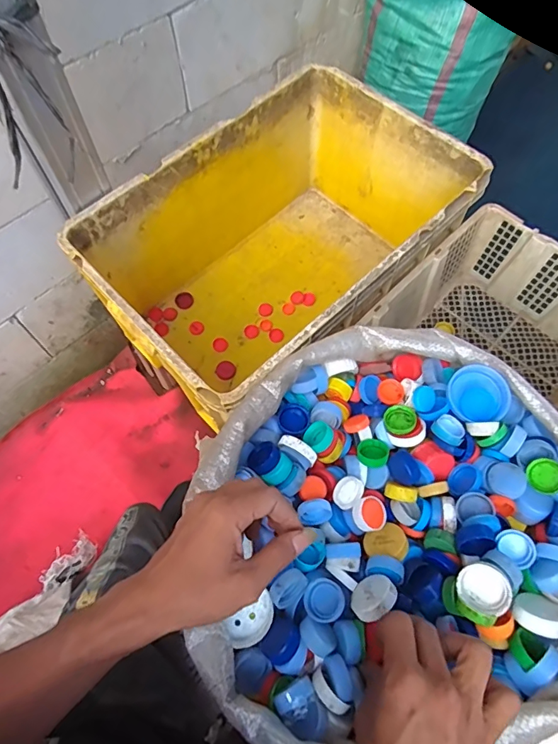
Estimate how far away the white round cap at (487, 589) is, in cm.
37.0
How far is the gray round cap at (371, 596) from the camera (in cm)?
38.0
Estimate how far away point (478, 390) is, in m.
0.447
